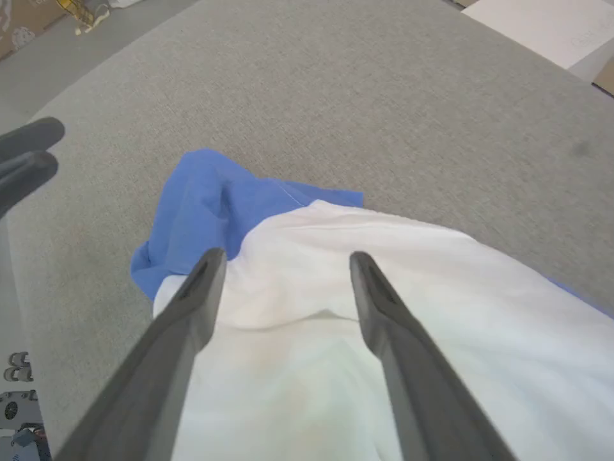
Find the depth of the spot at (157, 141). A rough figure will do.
10 inches.

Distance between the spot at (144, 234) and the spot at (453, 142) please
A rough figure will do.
9 inches.

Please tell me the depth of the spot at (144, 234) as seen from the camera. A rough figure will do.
9 inches.

